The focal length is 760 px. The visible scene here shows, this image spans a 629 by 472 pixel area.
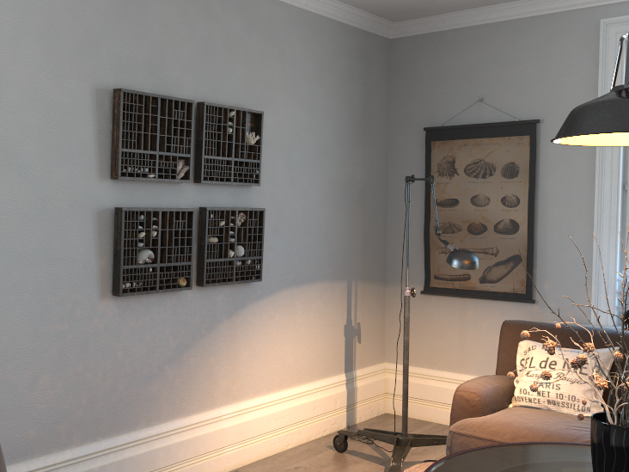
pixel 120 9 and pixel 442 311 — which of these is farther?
pixel 442 311

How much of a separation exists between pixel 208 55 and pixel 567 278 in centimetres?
253

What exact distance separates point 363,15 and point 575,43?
132 centimetres

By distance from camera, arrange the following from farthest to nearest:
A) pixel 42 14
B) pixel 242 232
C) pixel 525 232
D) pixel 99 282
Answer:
1. pixel 525 232
2. pixel 242 232
3. pixel 99 282
4. pixel 42 14

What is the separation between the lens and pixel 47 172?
3.23 metres

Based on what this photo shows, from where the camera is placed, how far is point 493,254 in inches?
195

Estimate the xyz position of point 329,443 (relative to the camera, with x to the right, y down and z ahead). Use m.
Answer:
(0.09, 1.28, 4.70)

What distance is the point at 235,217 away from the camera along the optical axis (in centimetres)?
409

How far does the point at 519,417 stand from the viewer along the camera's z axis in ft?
12.3

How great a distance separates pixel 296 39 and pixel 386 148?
1186 millimetres

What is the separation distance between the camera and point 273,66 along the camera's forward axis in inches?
174

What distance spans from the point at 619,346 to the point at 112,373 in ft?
8.33

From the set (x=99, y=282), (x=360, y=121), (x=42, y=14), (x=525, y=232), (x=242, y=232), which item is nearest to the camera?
(x=42, y=14)

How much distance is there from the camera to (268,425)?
173 inches

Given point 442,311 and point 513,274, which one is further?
point 442,311

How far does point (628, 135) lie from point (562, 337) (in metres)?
1.71

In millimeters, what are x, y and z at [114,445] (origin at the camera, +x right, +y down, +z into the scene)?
(-940, 987, 3520)

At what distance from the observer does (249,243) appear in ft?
13.8

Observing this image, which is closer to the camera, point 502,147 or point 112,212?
point 112,212

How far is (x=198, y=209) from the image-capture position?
3.96 metres

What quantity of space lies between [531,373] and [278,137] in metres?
1.91

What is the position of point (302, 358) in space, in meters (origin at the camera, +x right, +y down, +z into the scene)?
(-0.07, 0.76, 4.72)

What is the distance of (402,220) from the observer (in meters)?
5.40
